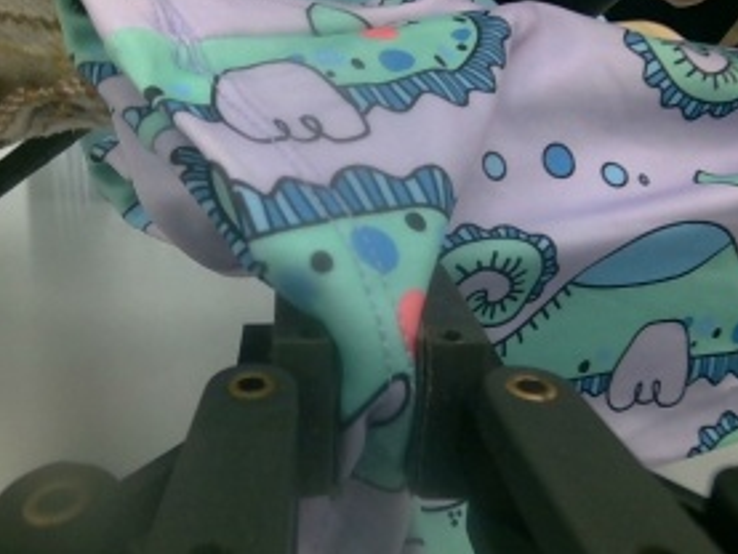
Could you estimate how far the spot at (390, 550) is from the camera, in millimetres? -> 89 millimetres
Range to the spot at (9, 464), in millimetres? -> 212 millimetres
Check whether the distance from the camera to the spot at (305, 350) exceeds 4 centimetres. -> Yes
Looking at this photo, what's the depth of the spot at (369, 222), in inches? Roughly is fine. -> 3 inches
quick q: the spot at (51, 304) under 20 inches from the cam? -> Yes
